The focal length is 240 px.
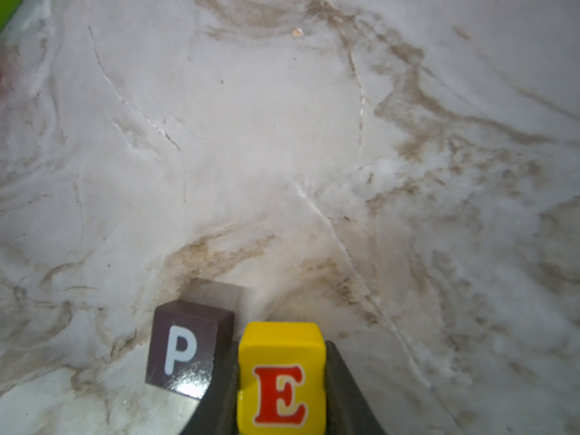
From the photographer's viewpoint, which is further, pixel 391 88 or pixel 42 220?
pixel 42 220

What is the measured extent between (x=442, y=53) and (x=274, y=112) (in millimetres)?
72

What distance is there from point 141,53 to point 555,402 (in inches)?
8.86

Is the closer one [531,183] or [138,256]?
[531,183]

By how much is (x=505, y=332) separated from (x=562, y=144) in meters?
0.07

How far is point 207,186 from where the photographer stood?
4.55 inches

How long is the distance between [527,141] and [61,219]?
8.65 inches

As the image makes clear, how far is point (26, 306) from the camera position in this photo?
13.2cm

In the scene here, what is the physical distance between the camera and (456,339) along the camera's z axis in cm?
9.0

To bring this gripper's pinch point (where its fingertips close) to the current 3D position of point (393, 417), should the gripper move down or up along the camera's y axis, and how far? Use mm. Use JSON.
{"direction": "down", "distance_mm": 19}

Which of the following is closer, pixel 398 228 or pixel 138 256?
pixel 398 228

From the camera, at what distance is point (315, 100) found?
109mm

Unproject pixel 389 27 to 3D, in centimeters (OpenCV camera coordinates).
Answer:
(4.2, -7.6, 10.5)

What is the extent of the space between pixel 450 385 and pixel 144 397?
0.426ft

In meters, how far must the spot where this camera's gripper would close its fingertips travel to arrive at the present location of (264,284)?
0.03

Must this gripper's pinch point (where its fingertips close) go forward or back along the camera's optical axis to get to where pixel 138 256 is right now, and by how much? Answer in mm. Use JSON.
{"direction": "forward", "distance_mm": 25}

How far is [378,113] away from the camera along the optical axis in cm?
10.3

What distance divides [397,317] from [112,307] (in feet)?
0.44

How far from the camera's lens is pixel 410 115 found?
0.10 m

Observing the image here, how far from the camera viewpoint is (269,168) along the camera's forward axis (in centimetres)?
11.0

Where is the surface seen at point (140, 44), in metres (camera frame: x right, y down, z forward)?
(-0.083, -0.089, 0.132)

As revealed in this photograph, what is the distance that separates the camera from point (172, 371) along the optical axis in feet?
0.31

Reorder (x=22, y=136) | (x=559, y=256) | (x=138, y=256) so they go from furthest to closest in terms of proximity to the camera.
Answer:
(x=22, y=136)
(x=138, y=256)
(x=559, y=256)

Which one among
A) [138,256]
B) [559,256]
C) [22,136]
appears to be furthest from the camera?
[22,136]

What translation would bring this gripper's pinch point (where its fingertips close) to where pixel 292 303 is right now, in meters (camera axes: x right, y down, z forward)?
(0.003, -0.016, 0.008)

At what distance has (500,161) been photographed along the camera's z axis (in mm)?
93

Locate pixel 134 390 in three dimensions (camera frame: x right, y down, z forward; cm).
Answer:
(-7.4, 7.7, 11.4)
